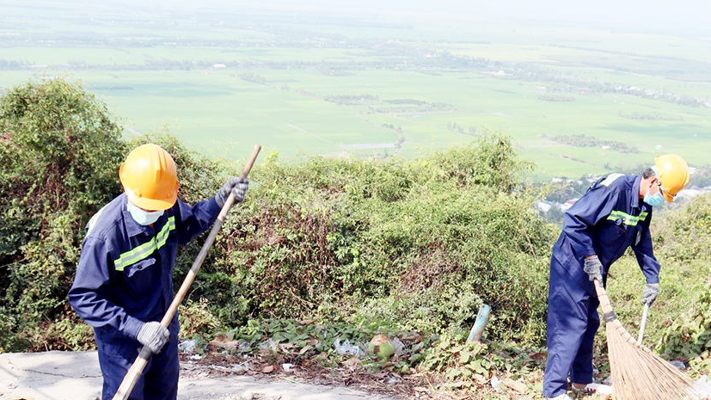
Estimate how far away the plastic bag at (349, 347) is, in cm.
592.2
